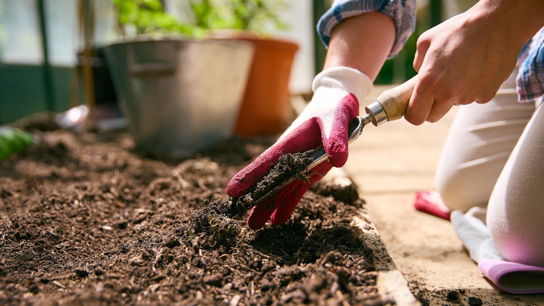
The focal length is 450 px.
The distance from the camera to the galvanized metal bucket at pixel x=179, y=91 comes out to 0.971 metres.
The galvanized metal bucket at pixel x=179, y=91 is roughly 0.281 metres across.
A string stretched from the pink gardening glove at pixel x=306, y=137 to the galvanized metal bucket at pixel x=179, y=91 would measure 0.549 metres.
